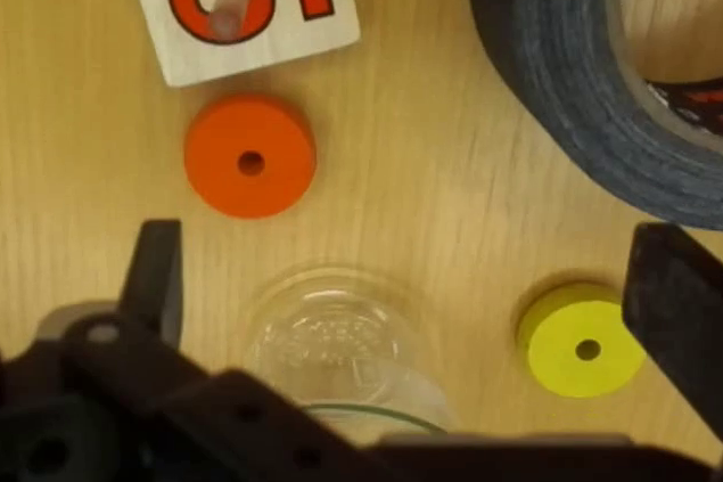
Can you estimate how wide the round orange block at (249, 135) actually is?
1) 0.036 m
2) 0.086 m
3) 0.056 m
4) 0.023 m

1

